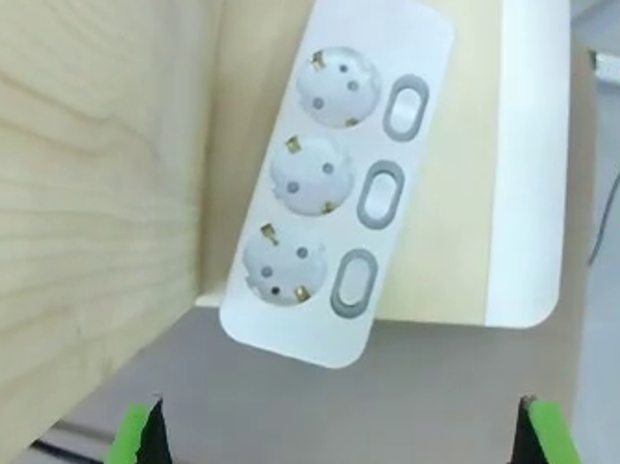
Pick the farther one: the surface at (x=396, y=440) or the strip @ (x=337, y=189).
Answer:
The surface at (x=396, y=440).
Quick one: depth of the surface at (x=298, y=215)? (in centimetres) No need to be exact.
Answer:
About 31 centimetres.
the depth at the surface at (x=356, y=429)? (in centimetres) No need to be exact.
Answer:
About 39 centimetres.
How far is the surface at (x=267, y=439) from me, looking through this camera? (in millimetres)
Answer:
About 391 millimetres.
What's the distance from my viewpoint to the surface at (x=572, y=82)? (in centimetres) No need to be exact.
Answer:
About 39 centimetres.
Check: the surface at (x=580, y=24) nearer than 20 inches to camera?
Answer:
No.
